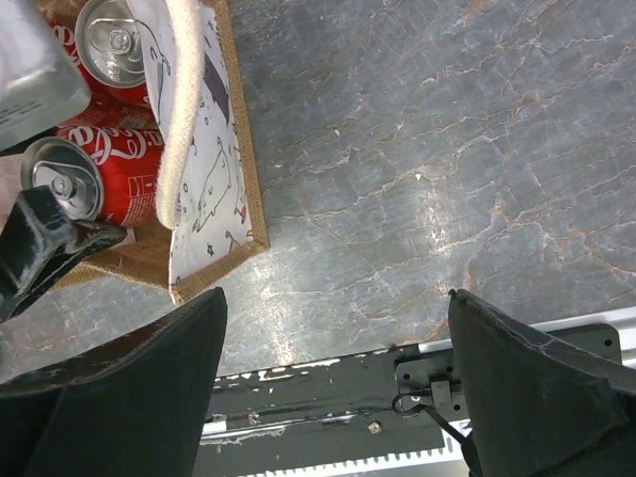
Compute the lateral displacement of the red Coca-Cola can seen at (100,171) from the center of the fingertips. (in centimeters) No need to be exact.
Answer:
13 centimetres left
In the approach direction, what's the distance between the fingertips and the red Coca-Cola can seen at (100,171) in centimeters? No need to be exact.
Answer:
10 centimetres
